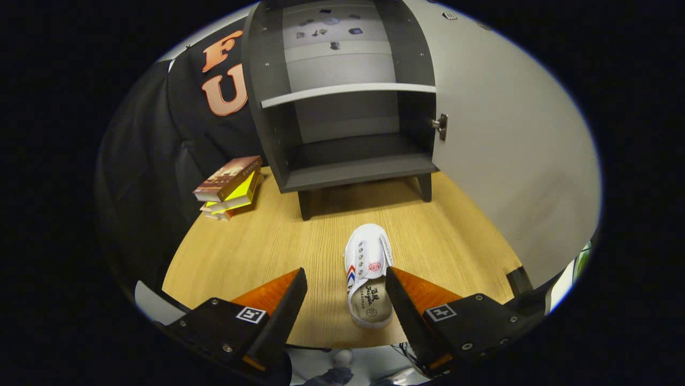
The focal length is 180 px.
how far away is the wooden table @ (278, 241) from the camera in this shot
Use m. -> 0.383m.
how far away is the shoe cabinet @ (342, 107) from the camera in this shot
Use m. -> 0.518m.
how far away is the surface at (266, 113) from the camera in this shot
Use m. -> 0.259m.
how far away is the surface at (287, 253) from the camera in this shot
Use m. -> 0.352m.
